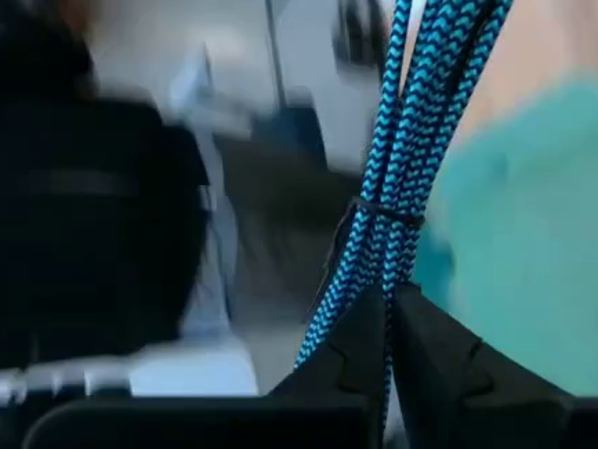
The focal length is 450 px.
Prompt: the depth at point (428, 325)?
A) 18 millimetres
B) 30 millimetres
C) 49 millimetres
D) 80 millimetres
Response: D

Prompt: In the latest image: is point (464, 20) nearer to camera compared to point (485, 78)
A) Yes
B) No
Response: A

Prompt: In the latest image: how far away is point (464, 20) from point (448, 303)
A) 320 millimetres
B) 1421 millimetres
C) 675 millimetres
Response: A

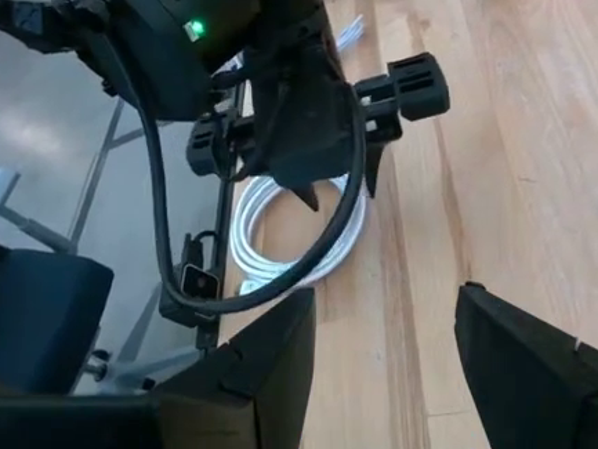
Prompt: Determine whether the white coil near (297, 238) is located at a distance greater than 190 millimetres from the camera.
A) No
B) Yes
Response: B

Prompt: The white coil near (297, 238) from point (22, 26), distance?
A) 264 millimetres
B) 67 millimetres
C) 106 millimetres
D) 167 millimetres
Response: A

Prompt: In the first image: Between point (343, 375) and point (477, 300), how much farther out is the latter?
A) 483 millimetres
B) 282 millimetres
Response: B

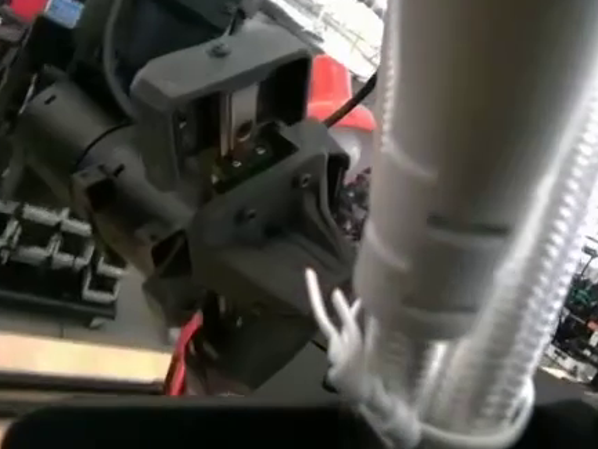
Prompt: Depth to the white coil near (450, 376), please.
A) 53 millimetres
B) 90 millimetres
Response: A

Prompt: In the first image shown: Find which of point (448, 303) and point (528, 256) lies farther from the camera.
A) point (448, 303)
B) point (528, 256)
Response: A

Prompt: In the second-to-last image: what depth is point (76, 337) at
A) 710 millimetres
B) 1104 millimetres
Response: B

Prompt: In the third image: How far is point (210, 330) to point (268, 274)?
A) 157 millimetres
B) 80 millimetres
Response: B

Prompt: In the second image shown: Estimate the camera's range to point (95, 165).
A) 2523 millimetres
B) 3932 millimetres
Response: A

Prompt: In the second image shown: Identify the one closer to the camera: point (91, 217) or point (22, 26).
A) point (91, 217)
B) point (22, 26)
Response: B

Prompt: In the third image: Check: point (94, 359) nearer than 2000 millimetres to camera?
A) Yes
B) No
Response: A

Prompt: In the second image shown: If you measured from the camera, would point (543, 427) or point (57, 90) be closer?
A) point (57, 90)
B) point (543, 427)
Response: B

